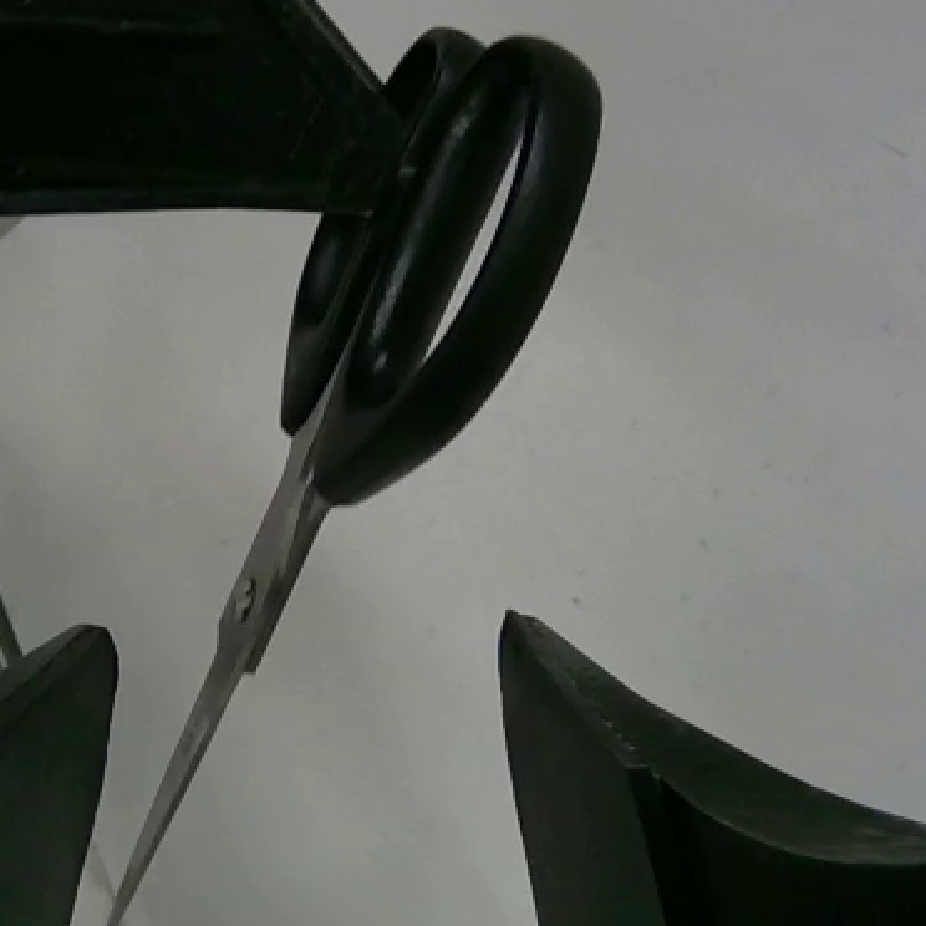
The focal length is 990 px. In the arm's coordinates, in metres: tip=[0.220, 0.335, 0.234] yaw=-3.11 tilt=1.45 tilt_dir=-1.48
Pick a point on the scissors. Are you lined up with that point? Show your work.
Scissors: at (377, 397)
Where the gripper would land, going straight down: (614, 895)
Error right in the image ≈ 0.027 m (as if seen from straight overhead; perspective puts the point's pixel left of the landing spot)
Error up in the image ≈ 0.013 m
Image right, in the arm's axes = (cos(yaw), sin(yaw)) = (cos(-3.11), sin(-3.11)) = (-1.000, -0.032)
Image up, in the arm's axes = (-sin(yaw), cos(yaw)) = (0.032, -1.000)
Move = error right × image right + error up × image up = 0.027 × (-1.000, -0.032) + 0.013 × (0.032, -1.000) = (-0.027, -0.014) m
Target = tip + move = (0.220, 0.335) + (-0.027, -0.014) = (0.193, 0.321) m
Distance to move = √((-0.027)² + (-0.014)²) = 0.030 m
Lined up (within 0.02 m)? 0.030 ≥ 0.02, so no
